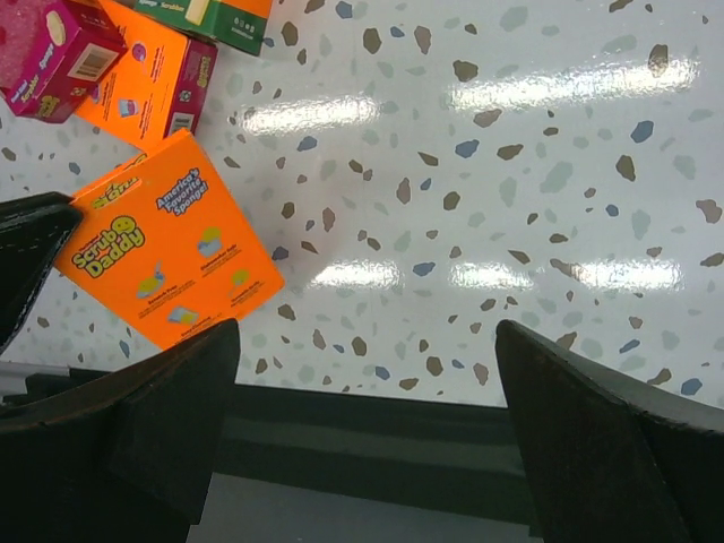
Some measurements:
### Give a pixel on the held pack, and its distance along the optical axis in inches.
<171, 255>, 10.9 in

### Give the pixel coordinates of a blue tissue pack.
No blue tissue pack in this image.

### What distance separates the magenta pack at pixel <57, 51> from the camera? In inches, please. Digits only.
13.2

